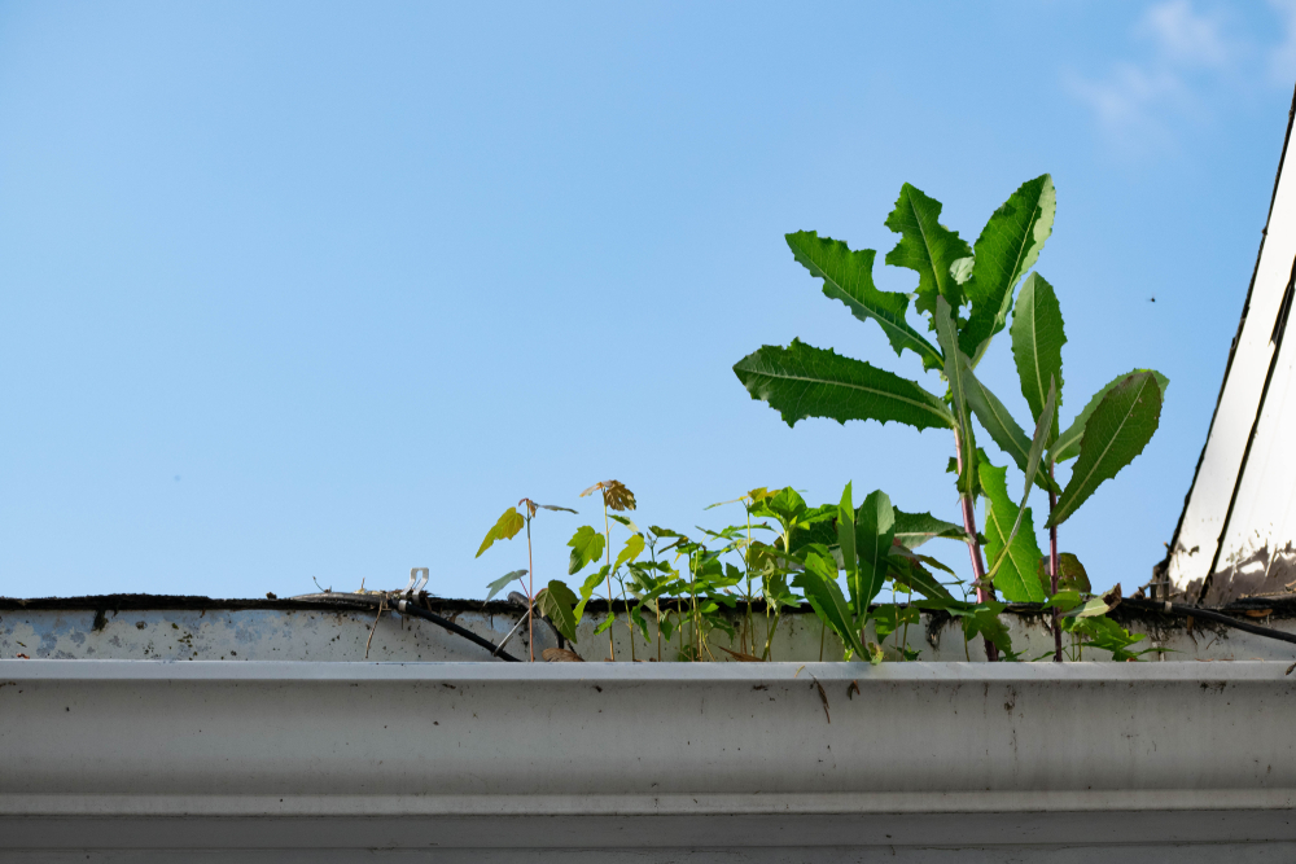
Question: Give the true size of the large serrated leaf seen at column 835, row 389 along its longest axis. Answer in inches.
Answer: Roughly 5.6 in

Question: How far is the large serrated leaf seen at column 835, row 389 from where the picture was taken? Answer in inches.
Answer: Roughly 29.6 in

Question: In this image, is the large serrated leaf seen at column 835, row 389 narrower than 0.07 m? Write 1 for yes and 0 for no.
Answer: 1

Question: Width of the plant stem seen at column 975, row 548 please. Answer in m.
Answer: Roughly 0.006 m

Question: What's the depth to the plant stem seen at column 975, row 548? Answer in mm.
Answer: Roughly 723 mm

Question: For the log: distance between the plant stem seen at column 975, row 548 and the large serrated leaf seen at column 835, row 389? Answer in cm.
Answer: Roughly 13.2 cm

